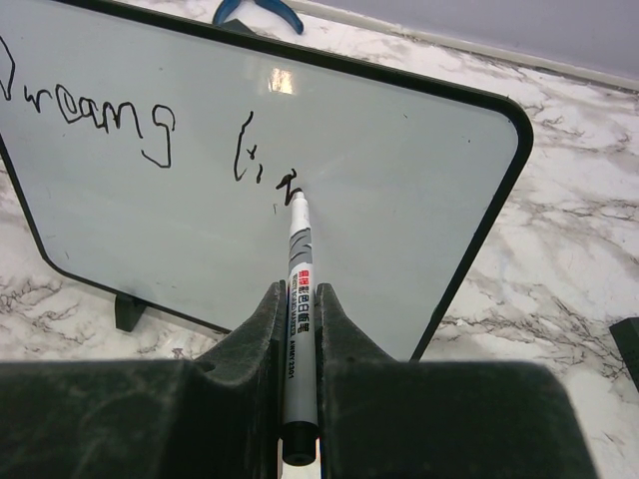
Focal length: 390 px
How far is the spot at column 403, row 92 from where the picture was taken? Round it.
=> 16 cm.
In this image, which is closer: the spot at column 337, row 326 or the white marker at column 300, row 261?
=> The spot at column 337, row 326.
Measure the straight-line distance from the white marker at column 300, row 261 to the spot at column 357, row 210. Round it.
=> 7 cm.
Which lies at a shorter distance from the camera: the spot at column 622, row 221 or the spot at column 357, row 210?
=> The spot at column 357, row 210.
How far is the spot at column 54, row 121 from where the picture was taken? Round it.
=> 22 cm.
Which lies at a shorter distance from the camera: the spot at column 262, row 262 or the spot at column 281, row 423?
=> The spot at column 281, row 423.
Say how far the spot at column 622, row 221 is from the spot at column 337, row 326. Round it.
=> 43 cm.
